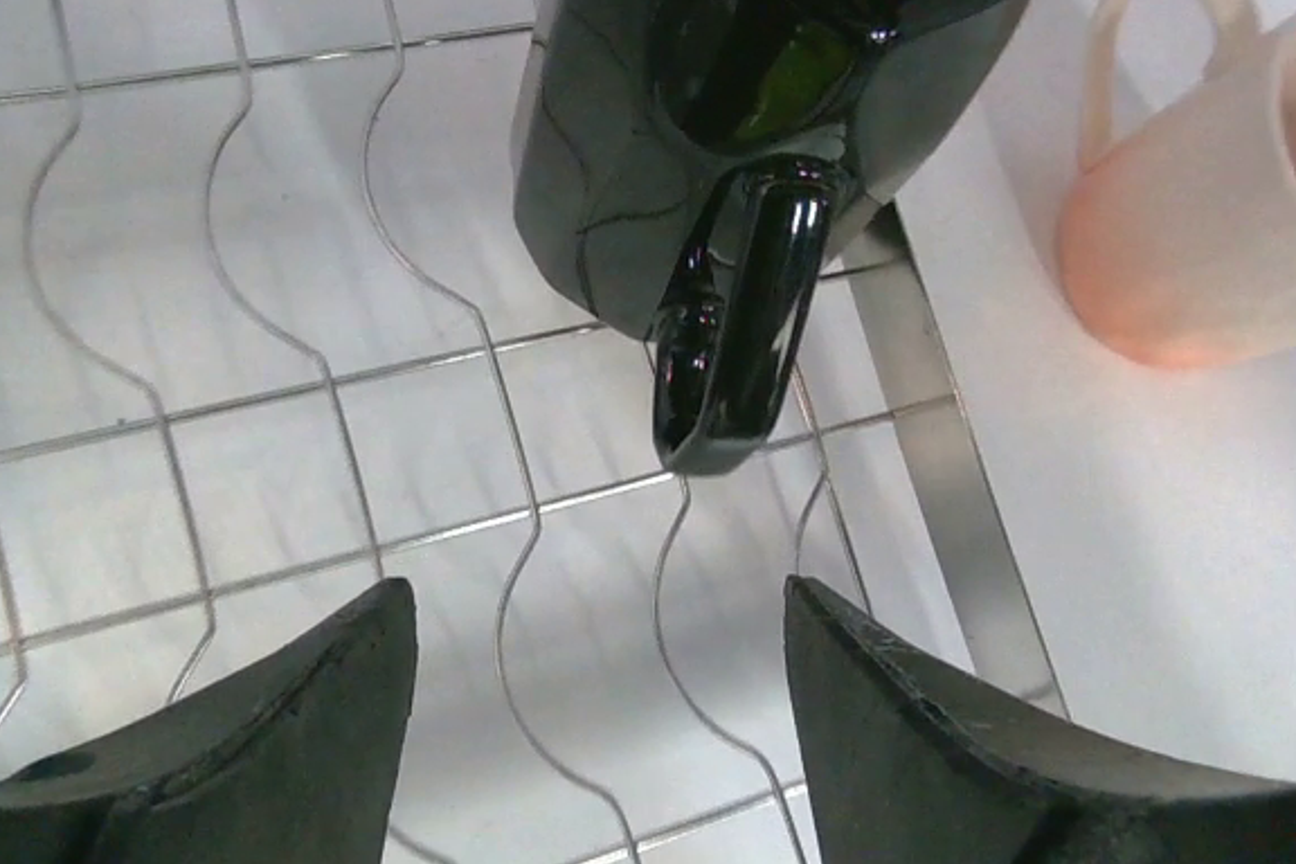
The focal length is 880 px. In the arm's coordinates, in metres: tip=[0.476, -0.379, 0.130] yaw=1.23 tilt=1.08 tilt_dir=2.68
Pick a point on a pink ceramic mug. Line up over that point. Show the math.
Pink ceramic mug: pixel (1193, 221)
Going straight down, the gripper lands at: (524, 628)
Error right in the picture ≈ 0.184 m
Error up in the picture ≈ 0.113 m
Picture right, in the arm's axes = (cos(yaw), sin(yaw)) = (cos(1.23), sin(1.23)) = (0.334, 0.942)
Picture up, in the arm's axes = (-sin(yaw), cos(yaw)) = (-0.942, 0.334)
Move = error right × picture right + error up × picture up = 0.184 × (0.334, 0.942) + 0.113 × (-0.942, 0.334) = (-0.045, 0.211) m
Goal = tip + move = (0.476, -0.379) + (-0.045, 0.211) = (0.431, -0.168) m
Length of the move = √((-0.045)² + 0.211²) = 0.216 m
Lined up before the move (within 0.02 m)? 0.216 ≥ 0.02, so no
